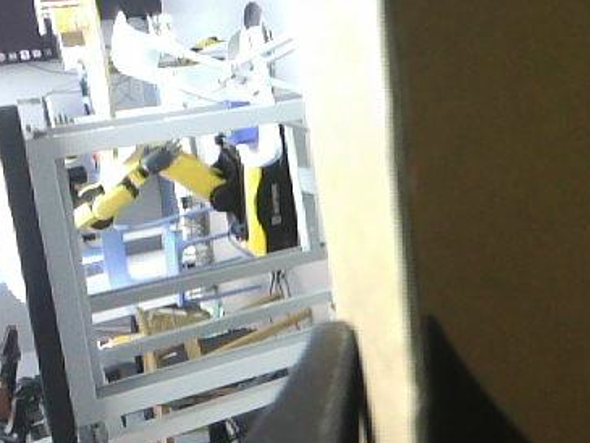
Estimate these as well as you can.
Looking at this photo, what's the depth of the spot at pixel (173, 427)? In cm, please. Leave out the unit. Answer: 207
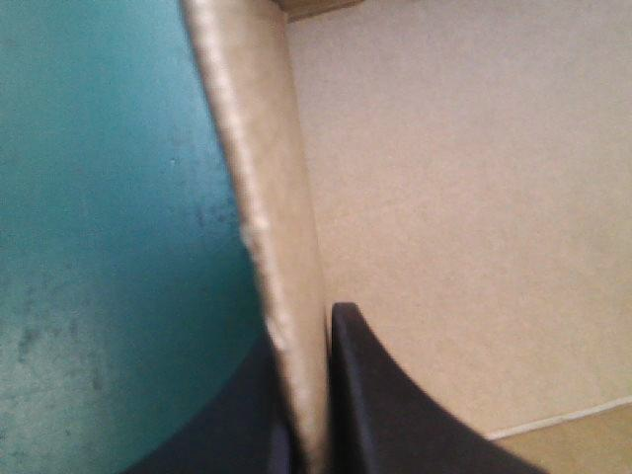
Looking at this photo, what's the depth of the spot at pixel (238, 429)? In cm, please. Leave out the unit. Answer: 7
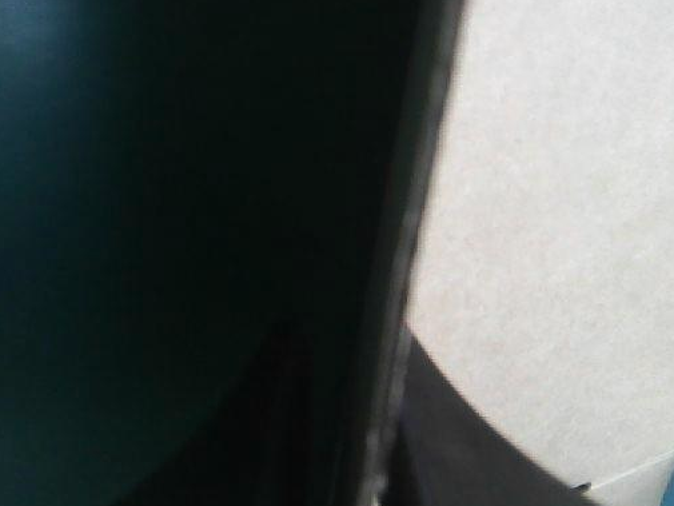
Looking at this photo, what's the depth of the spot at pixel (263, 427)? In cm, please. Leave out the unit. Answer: 8
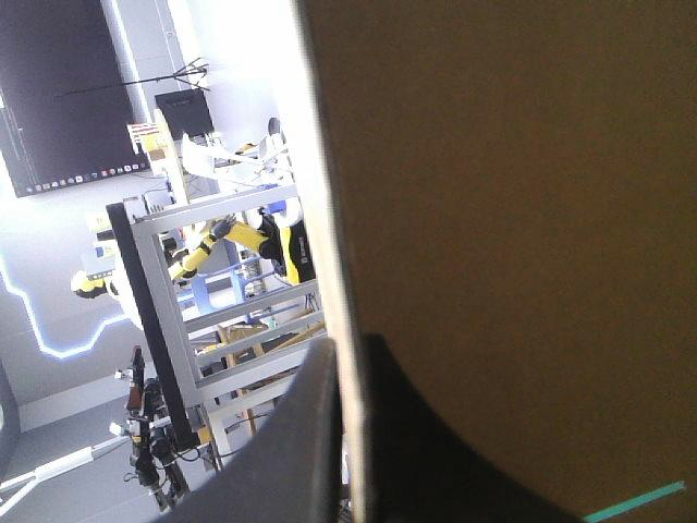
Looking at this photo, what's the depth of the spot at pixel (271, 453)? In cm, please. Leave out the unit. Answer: 7
